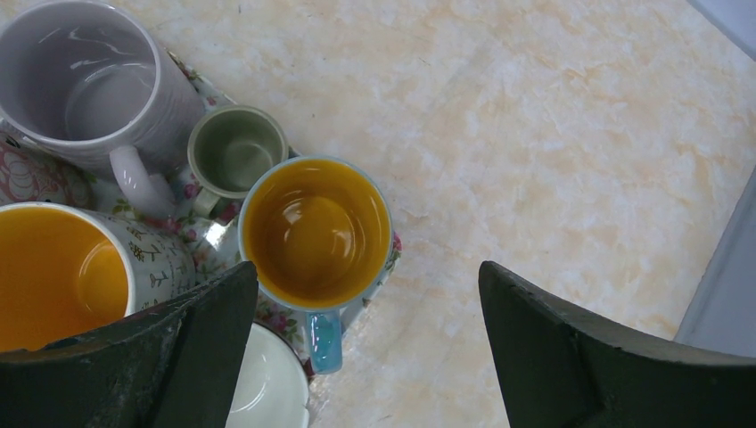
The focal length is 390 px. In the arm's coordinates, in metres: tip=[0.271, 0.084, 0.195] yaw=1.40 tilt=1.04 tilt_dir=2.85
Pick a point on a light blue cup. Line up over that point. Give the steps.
Light blue cup: pixel (321, 311)
Where the gripper would land: (328, 273)
Error right in the image: about -0.013 m
Error up in the image: about -0.021 m
Image right, in the arm's axes = (cos(yaw), sin(yaw)) = (cos(1.40), sin(1.40)) = (0.170, 0.985)
Image up, in the arm's axes = (-sin(yaw), cos(yaw)) = (-0.985, 0.170)
Move = error right * image right + error up * image up = -0.013 * (0.170, 0.985) + (-0.021) * (-0.985, 0.170) = (0.018, -0.016) m
Target = tip + move = (0.271, 0.084) + (0.018, -0.016) = (0.289, 0.068) m
Distance to move = sqrt(0.018^2 + (-0.016)^2) = 0.024 m
Lined up before moving (within 0.02 m)? 0.024 >= 0.02, so no
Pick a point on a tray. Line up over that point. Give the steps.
Tray: pixel (209, 235)
Where the gripper would land: (328, 273)
Error right in the image: about -0.094 m
Error up in the image: about 0.028 m
Image right, in the arm's axes = (cos(yaw), sin(yaw)) = (cos(1.40), sin(1.40)) = (0.170, 0.985)
Image up, in the arm's axes = (-sin(yaw), cos(yaw)) = (-0.985, 0.170)
Move = error right * image right + error up * image up = -0.094 * (0.170, 0.985) + 0.028 * (-0.985, 0.170) = (-0.044, -0.088) m
Target = tip + move = (0.271, 0.084) + (-0.044, -0.088) = (0.227, -0.004) m
Distance to move = sqrt((-0.044)^2 + (-0.088)^2) = 0.098 m
Lined up before moving (within 0.02 m)? 0.098 >= 0.02, so no
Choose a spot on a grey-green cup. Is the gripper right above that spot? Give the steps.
Grey-green cup: pixel (237, 140)
Where the gripper would land: (328, 273)
Error right in the image: about -0.074 m
Error up in the image: about 0.101 m
Image right, in the arm's axes = (cos(yaw), sin(yaw)) = (cos(1.40), sin(1.40)) = (0.170, 0.985)
Image up, in the arm's axes = (-sin(yaw), cos(yaw)) = (-0.985, 0.170)
Move = error right * image right + error up * image up = -0.074 * (0.170, 0.985) + 0.101 * (-0.985, 0.170) = (-0.112, -0.056) m
Target = tip + move = (0.271, 0.084) + (-0.112, -0.056) = (0.159, 0.028) m
Distance to move = sqrt((-0.112)^2 + (-0.056)^2) = 0.125 m
Lined up (within 0.02 m)? 0.125 >= 0.02, so no
